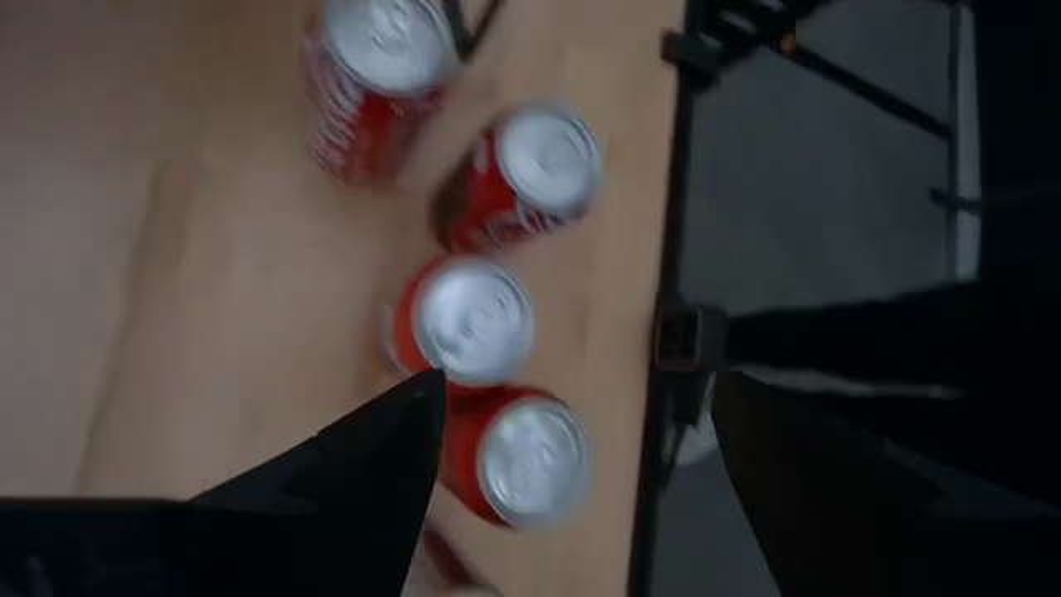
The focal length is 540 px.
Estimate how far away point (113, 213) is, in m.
0.285
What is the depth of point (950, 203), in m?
2.025
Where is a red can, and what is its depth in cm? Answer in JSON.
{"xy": [382, 55], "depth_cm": 22.6}
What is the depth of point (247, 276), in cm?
30.7
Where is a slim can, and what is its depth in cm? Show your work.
Position in the image: (458, 322)
Edges: (399, 297), (529, 350)
Span in pixels = √((529 - 399)² + (350 - 297)²) = 140 px
Physical span ≈ 6.2 cm
Distance = focal length · physical span / span in pixels = 540 · 6.2 / 140 = 23.9 cm
